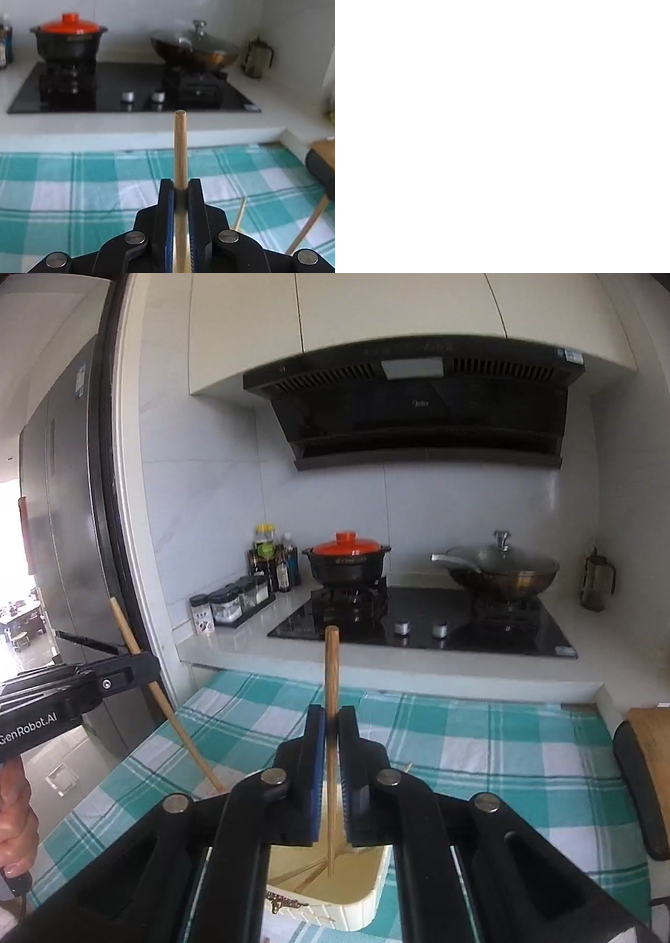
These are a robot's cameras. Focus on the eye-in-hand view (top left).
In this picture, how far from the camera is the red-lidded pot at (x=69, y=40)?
25.2 in.
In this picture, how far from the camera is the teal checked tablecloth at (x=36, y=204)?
16.9 in.
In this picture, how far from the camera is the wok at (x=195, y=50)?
27.6 in.
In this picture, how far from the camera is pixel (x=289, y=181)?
23.3 in.
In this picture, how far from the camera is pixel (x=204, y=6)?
40.2 in.
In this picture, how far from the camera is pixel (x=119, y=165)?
22.0 in.
